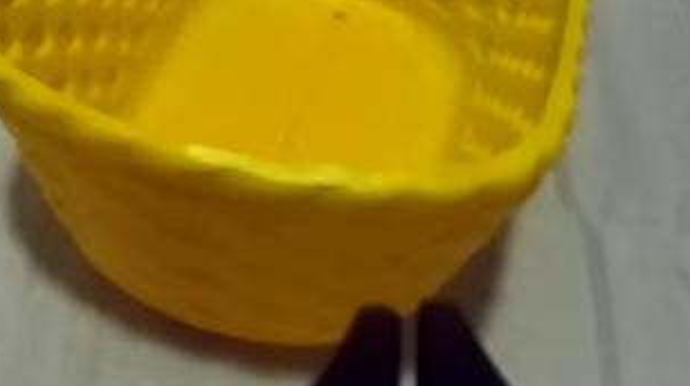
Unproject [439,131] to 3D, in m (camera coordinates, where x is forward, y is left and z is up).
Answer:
(0.360, -0.039, 0.026)

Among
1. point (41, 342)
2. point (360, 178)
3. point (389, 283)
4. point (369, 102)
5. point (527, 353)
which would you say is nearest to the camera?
point (360, 178)

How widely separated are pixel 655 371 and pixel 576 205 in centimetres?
7.9

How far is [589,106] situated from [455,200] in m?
0.20

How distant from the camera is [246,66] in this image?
1.209ft

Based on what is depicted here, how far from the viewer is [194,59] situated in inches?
14.40

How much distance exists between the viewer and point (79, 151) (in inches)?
8.24

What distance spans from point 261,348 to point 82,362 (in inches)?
2.39

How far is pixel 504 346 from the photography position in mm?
304

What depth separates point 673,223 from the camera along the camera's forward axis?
351 mm

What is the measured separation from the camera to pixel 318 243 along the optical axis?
0.22m

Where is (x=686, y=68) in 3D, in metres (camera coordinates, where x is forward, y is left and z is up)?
(0.421, -0.174, 0.064)

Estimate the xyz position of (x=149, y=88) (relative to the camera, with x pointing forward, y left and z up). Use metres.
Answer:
(0.349, 0.080, 0.042)

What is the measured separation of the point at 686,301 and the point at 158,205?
0.21 meters

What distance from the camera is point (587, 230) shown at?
343mm

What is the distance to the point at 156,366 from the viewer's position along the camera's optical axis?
27.9 cm

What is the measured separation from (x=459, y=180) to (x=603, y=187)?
0.17 metres

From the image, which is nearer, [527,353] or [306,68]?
[527,353]

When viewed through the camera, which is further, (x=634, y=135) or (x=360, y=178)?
(x=634, y=135)

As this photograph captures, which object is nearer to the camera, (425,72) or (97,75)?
(97,75)

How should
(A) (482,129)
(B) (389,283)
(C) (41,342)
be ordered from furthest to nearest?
(A) (482,129), (C) (41,342), (B) (389,283)

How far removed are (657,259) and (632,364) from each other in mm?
53

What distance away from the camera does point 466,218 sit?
22.0cm
